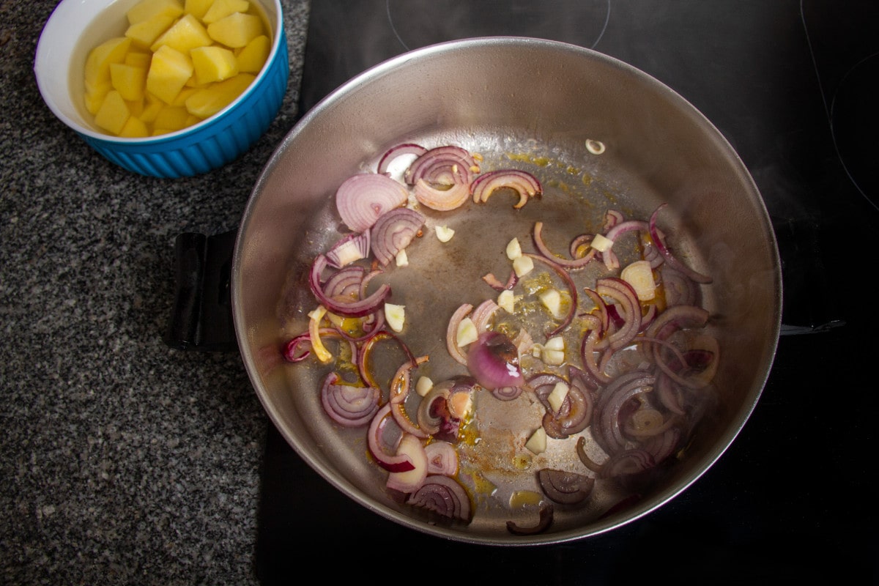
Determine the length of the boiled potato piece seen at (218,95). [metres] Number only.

0.038

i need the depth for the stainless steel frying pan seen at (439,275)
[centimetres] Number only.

42.0

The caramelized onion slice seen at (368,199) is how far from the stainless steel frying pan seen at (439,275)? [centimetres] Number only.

6.0

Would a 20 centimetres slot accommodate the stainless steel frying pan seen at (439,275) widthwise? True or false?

false

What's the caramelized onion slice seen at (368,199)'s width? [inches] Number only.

1.6

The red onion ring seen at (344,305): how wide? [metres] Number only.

0.041

